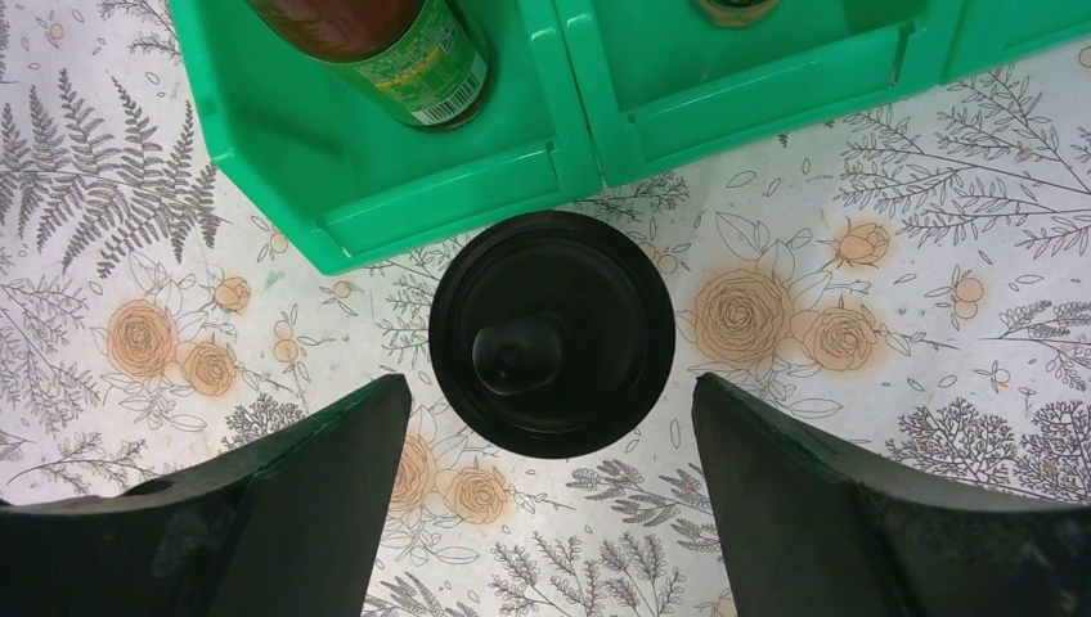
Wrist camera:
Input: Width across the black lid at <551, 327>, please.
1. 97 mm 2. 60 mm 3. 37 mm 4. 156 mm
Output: 2
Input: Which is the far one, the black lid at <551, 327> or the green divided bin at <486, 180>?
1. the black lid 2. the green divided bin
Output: 2
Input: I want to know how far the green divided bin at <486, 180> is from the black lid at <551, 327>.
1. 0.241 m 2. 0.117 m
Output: 2
